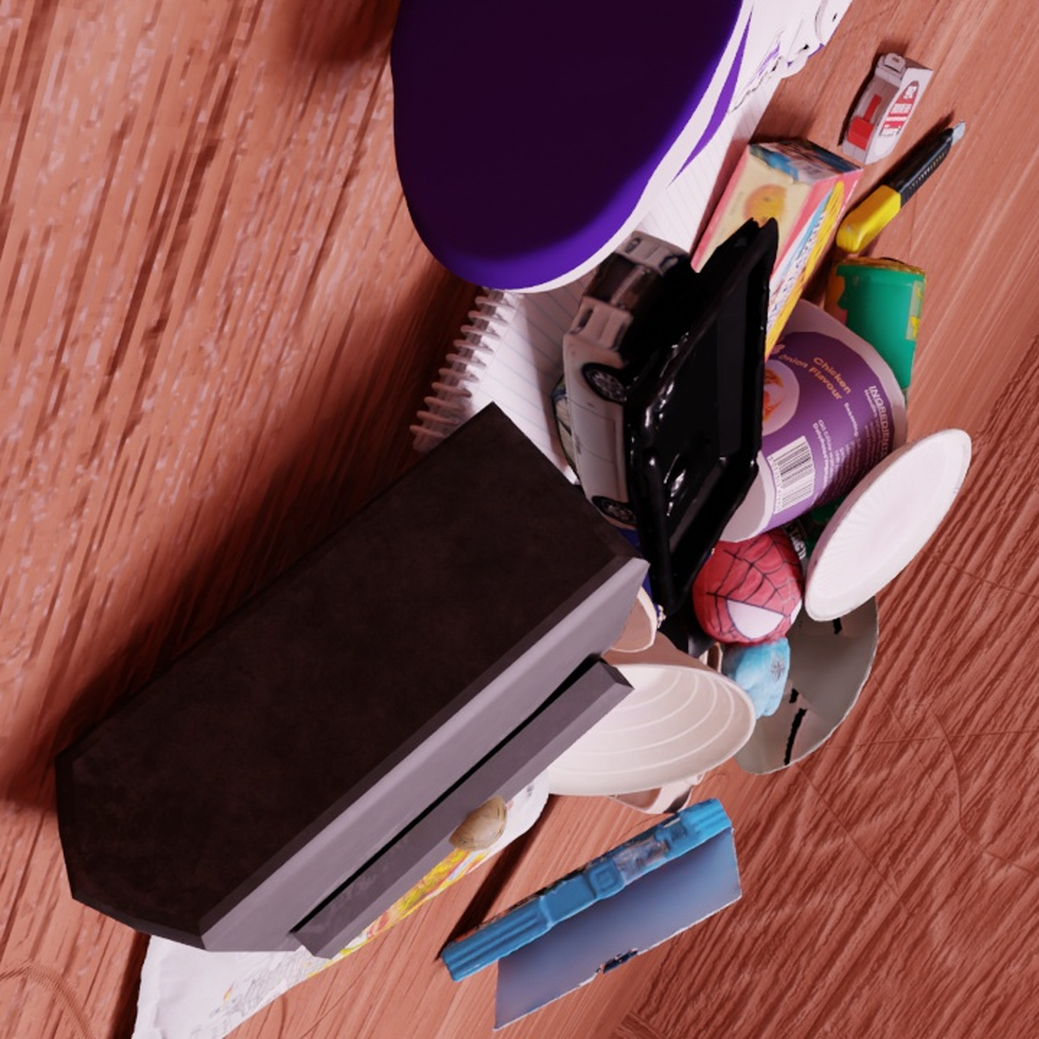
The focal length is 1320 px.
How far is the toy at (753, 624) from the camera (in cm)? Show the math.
Opposite edges: (758, 535), (758, 718)
Physical size: about 11.8 cm
Apparent size = 718 - 535 = 183 px
Distance = focal length * physical size / apparent size = 1320 * 11.8 / 183 = 85.1 cm
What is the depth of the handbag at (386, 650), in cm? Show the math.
Opposite edges: (112, 919), (599, 518)
Physical size: about 24.1 cm
Apparent size = sqrt((599 - 112)^2 + (919 - 518)^2) = 631 px
Distance = focal length * physical size / apparent size = 1320 * 24.1 / 631 = 50.4 cm
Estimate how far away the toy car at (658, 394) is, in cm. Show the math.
Opposite edges: (683, 255), (652, 603)
Physical size: about 14.0 cm
Apparent size = sqrt((683 - 652)^2 + (603 - 255)^2) = 349 px
Distance = focal length * physical size / apparent size = 1320 * 14.0 / 349 = 53.0 cm
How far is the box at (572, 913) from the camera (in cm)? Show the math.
Opposite edges: (452, 980), (732, 826)
Physical size: about 25.7 cm
Apparent size = sqrt((732 - 452)^2 + (980 - 826)^2) = 320 px
Distance = focal length * physical size / apparent size = 1320 * 25.7 / 320 = 106.0 cm
